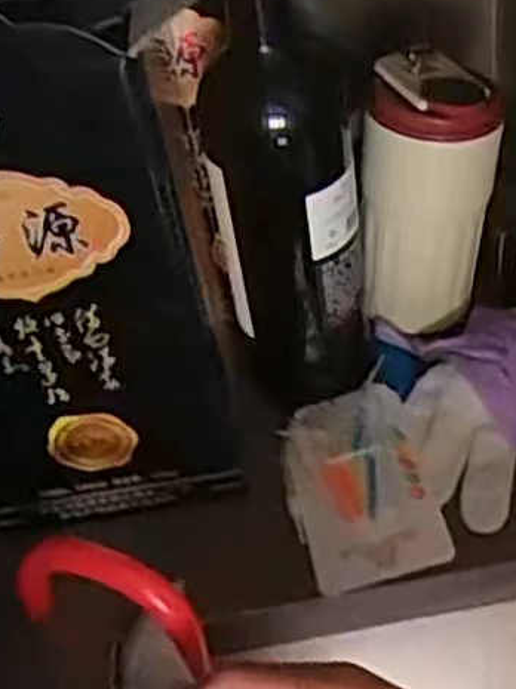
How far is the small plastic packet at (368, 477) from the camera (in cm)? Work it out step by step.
Opposite edges: (325, 402), (392, 581)
True size ≈ 10.1 cm
Apparent size = √((392 − 325)² + (581 − 402)²) = 191 px
Focal length ≈ 990 px
Distance = focal length × true size / apparent size = 990 × 10.1 / 191 = 52.4 cm
